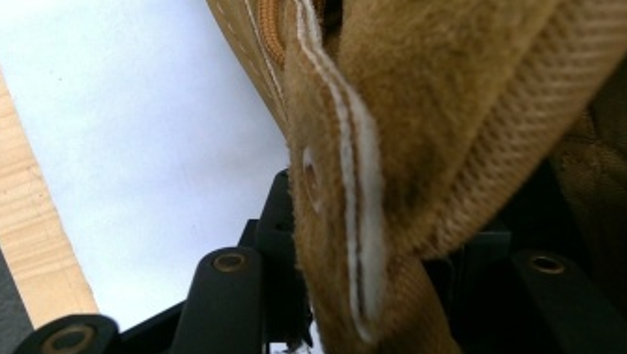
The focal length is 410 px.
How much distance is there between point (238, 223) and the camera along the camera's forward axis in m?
0.20

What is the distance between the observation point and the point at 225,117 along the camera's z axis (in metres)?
0.19

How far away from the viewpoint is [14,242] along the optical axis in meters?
0.22

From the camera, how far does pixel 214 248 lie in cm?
19.7

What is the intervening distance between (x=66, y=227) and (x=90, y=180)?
2.6 cm

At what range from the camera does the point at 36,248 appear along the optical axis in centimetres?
21.8

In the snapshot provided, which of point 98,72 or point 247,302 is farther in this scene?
point 98,72

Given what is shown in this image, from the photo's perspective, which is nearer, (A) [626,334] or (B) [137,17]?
(A) [626,334]

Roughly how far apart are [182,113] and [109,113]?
0.04 metres

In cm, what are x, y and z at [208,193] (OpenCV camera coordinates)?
(-5.0, 0.8, 19.6)

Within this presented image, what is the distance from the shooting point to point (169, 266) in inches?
7.87

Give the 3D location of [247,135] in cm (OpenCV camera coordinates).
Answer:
(-3.0, -1.9, 19.3)

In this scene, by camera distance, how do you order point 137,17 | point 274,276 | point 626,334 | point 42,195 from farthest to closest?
point 42,195 → point 137,17 → point 274,276 → point 626,334

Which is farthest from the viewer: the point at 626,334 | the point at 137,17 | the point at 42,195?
the point at 42,195

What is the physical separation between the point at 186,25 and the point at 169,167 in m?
0.07

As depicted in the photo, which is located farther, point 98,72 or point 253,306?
point 98,72

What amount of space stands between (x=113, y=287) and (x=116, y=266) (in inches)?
0.42

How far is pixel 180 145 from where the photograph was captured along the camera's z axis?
195 millimetres

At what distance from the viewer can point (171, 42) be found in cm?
19.2

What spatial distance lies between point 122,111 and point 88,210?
0.167 feet

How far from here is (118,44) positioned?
0.19 metres

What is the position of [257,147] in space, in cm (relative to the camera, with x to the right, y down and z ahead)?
(-2.6, -1.4, 19.3)
